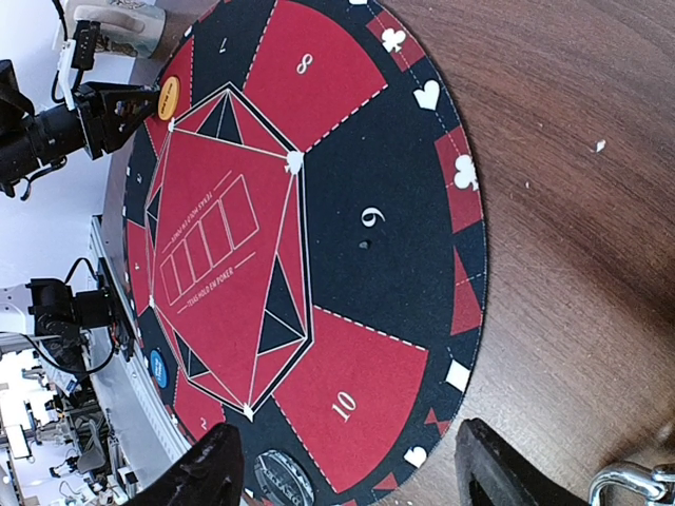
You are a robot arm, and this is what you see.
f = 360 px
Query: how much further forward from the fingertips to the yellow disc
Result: Approximately 30.3 centimetres.
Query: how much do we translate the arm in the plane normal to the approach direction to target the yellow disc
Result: 18.5 centimetres to the left and 10.9 centimetres up, then it's aligned.
